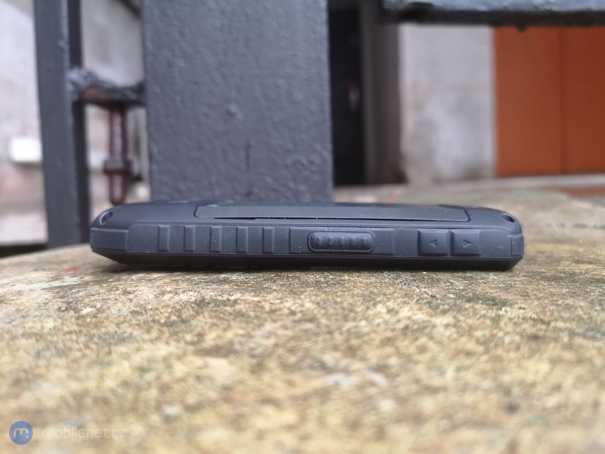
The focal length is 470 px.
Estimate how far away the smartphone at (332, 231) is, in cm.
17.4
